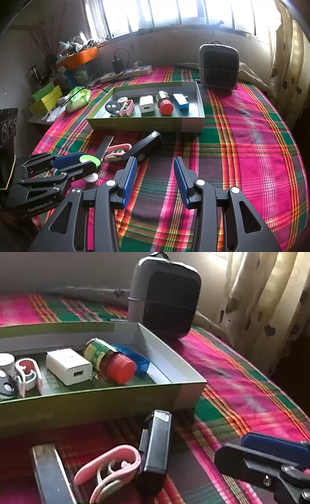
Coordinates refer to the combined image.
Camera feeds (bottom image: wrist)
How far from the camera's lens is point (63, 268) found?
0.57m

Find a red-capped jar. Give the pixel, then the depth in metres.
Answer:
(111, 359), 0.265 metres

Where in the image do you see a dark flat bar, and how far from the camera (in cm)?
(52, 477), 14.5 cm

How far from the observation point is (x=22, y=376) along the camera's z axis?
21.0 cm

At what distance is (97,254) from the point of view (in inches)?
23.79

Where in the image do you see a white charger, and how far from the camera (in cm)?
(69, 367), 23.8 cm

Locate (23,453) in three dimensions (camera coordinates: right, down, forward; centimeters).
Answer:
(-9.4, 5.2, 16.2)

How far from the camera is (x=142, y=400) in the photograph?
22.8 centimetres

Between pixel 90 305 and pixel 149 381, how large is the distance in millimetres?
294

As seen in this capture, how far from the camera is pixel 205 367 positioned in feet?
1.28

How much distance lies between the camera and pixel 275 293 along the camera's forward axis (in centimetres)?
80.8

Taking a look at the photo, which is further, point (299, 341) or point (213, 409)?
point (299, 341)

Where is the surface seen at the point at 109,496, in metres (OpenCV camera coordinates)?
(-0.029, 0.078, 0.156)

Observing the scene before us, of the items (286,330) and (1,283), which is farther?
(286,330)

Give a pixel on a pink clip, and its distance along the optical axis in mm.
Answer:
[109, 470], 160 mm

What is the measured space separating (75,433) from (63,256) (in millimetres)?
528

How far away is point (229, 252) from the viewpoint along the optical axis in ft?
2.26

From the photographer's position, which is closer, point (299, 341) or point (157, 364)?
point (157, 364)

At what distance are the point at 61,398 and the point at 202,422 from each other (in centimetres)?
14.9

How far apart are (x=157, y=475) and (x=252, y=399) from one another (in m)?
0.25

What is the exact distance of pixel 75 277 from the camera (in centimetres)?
60.1

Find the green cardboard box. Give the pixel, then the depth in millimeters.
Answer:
(69, 414), 191 millimeters
